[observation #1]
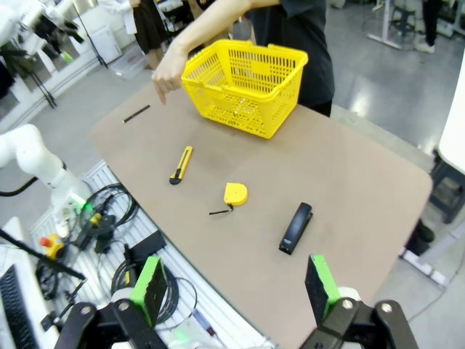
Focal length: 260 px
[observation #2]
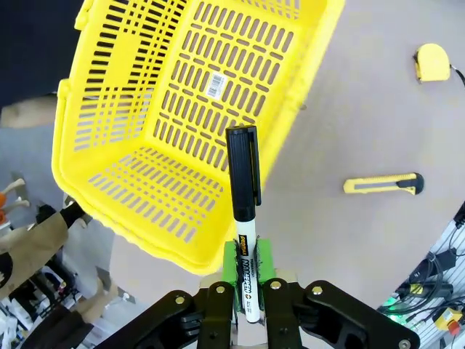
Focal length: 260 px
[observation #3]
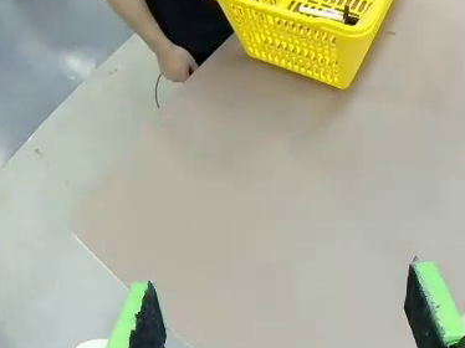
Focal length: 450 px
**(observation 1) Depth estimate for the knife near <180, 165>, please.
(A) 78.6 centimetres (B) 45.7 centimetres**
(A)

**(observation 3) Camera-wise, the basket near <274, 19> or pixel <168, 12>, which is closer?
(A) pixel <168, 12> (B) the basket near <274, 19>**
(B)

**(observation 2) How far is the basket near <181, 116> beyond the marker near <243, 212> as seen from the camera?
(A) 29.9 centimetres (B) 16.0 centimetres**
(A)

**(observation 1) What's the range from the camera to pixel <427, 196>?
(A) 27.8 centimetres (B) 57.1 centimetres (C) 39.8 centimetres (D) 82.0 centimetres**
(B)

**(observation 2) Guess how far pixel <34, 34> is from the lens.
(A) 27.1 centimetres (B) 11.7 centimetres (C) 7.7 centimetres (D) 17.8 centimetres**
(A)

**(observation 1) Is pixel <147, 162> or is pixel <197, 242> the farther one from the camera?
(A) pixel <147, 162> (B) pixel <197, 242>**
(A)

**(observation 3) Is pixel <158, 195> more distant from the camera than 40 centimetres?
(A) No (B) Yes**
(B)

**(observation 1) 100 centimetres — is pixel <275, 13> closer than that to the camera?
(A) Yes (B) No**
(A)

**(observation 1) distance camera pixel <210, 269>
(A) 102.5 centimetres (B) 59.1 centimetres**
(B)

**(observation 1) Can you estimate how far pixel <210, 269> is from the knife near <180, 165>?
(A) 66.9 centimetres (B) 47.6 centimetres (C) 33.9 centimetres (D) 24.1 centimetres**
(C)

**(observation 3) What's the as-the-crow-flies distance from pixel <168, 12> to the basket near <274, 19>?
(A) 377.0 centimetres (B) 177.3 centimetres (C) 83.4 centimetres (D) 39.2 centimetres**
(D)

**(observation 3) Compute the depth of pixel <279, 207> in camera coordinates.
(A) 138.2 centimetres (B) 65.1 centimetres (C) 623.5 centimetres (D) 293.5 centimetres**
(B)

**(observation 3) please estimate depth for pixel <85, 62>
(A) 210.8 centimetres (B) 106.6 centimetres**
(A)

